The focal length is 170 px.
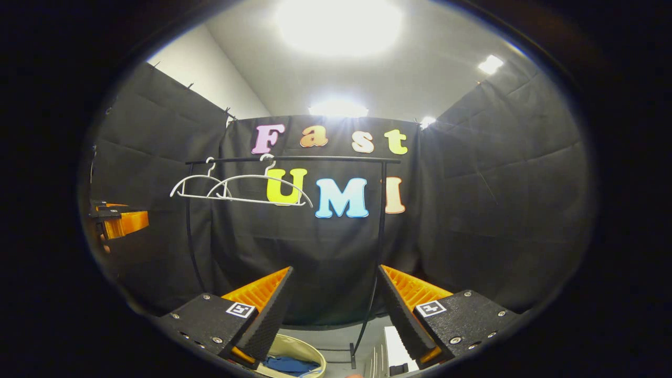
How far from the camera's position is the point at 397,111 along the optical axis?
8.820 feet

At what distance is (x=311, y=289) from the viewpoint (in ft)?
3.023

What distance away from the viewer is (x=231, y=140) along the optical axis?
3.919 ft

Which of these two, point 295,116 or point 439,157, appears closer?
point 439,157

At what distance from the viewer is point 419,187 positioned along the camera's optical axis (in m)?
1.127

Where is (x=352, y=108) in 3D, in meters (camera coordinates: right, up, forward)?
(0.283, 1.790, 2.765)

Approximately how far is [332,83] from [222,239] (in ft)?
8.946

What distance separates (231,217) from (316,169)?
73.1 cm

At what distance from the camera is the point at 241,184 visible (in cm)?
111.3

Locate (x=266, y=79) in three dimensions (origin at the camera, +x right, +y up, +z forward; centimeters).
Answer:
(-112.7, 206.0, 191.5)

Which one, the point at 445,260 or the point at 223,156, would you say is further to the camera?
the point at 223,156

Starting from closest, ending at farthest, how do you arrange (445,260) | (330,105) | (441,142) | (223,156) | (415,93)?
1. (445,260)
2. (441,142)
3. (223,156)
4. (415,93)
5. (330,105)

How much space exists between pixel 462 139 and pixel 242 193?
148.6cm

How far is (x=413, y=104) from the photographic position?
239.7 cm

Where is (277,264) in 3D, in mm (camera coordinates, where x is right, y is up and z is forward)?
(-390, -531, 952)

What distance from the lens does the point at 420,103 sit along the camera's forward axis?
2.321m

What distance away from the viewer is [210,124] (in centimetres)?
101.9

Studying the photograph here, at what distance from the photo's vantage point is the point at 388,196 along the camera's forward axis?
1.126 meters

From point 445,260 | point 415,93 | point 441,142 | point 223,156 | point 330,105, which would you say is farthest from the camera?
point 330,105

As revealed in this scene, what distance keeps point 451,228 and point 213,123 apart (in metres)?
1.966

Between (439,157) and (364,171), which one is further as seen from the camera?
(364,171)

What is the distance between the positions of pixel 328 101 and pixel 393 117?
1.321m

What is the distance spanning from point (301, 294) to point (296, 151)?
1.162 metres
